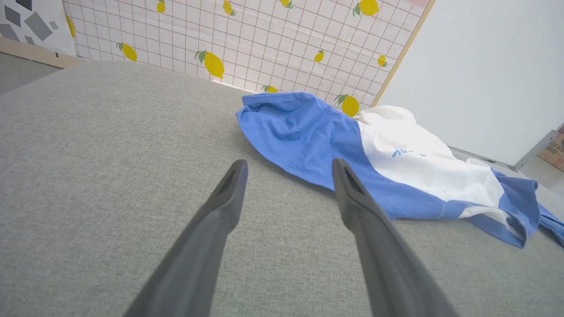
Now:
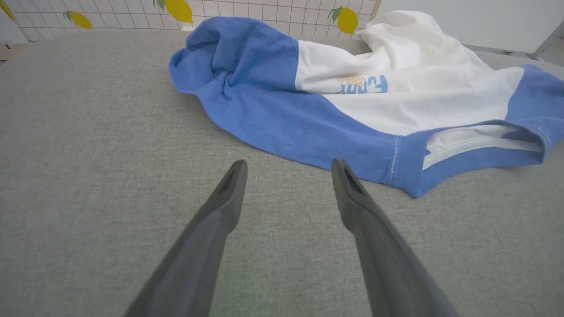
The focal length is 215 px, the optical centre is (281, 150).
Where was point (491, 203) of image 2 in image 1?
[442, 268]
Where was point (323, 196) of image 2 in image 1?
[302, 228]
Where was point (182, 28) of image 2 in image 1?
[212, 80]
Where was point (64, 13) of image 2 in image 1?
[118, 43]
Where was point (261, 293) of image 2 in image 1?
[234, 292]
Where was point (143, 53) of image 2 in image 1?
[184, 90]
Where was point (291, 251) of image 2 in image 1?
[266, 264]
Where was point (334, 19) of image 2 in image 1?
[339, 103]
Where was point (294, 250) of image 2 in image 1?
[269, 264]
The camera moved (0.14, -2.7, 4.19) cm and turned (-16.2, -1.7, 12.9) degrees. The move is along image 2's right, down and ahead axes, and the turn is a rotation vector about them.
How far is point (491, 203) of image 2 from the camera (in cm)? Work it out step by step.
In image 1: (442, 268)
Lens distortion: too large to triangulate
Depth ≈ 17.1 cm
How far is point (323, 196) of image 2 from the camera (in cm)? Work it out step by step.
In image 1: (302, 228)
Lens distortion: small
With the camera's turn undone = (302, 228) rotated by (16.2, 1.7, -12.9) degrees = (317, 158)
Disparity in y = 158 - 196 = -38 px
Pixels from centre = 158 - 150 = 8 px
Depth = (focal length · move down - pixels from centre · move ahead) / disparity = (215 · (-2.7) - 8 · 4.19) / (-38) = (-580.5 - 33.52) / (-38) = -614.02 / (-38) = 16.2 cm
